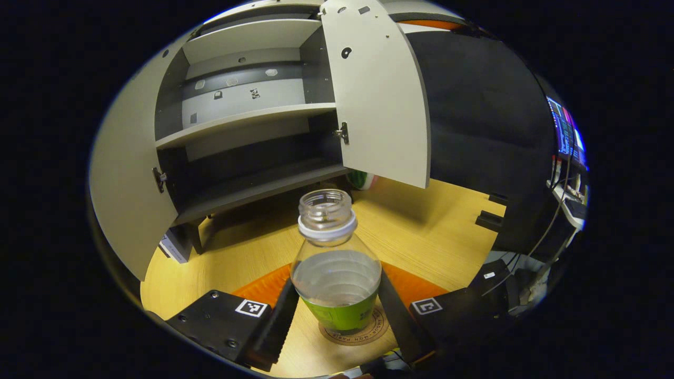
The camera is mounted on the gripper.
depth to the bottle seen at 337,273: 10 centimetres
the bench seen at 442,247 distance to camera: 26 centimetres
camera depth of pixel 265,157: 54 centimetres
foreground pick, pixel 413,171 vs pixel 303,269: pixel 303,269
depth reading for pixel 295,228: 41 centimetres
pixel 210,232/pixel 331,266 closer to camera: pixel 331,266
